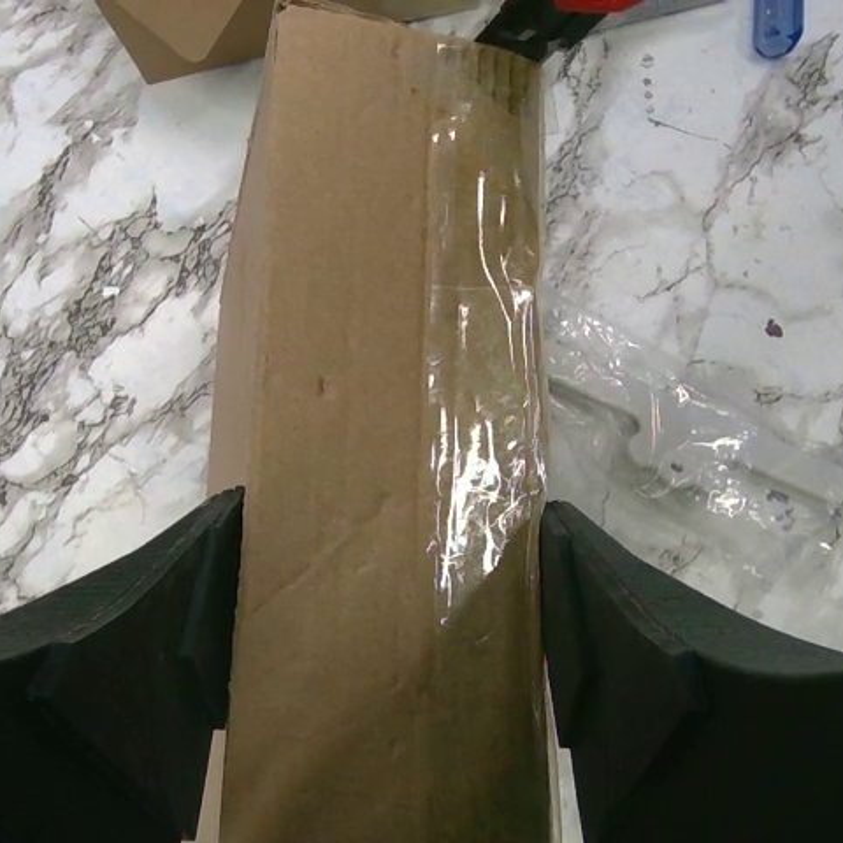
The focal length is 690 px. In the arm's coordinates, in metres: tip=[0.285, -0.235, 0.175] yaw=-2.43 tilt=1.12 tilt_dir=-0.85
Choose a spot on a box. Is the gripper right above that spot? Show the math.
Box: pixel (378, 396)
Where the gripper would land: (394, 517)
Error right in the image ≈ -0.002 m
Error up in the image ≈ 0.022 m
Image right, in the arm's axes = (cos(yaw), sin(yaw)) = (cos(-2.43), sin(-2.43)) = (-0.757, -0.653)
Image up, in the arm's axes = (-sin(yaw), cos(yaw)) = (0.653, -0.757)
Move = error right × image right + error up × image up = -0.002 × (-0.757, -0.653) + 0.022 × (0.653, -0.757) = (0.016, -0.015) m
Goal = tip + move = (0.285, -0.235) + (0.016, -0.015) = (0.301, -0.250) m
Length of the move = √(0.016² + (-0.015)²) = 0.022 m
Lined up (within 0.02 m)? 0.022 ≥ 0.02, so no
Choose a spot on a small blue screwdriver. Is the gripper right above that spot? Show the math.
Small blue screwdriver: pixel (777, 36)
Where the gripper would land: (394, 517)
Error right in the image ≈ 0.183 m
Error up in the image ≈ 0.260 m
Image right, in the arm's axes = (cos(yaw), sin(yaw)) = (cos(-2.43), sin(-2.43)) = (-0.757, -0.653)
Image up, in the arm's axes = (-sin(yaw), cos(yaw)) = (0.653, -0.757)
Move = error right × image right + error up × image up = 0.183 × (-0.757, -0.653) + 0.260 × (0.653, -0.757) = (0.031, -0.316) m
Goal = tip + move = (0.285, -0.235) + (0.031, -0.316) = (0.316, -0.551) m
Length of the move = √(0.031² + (-0.316)²) = 0.318 m
Lined up (within 0.02 m)? 0.318 ≥ 0.02, so no
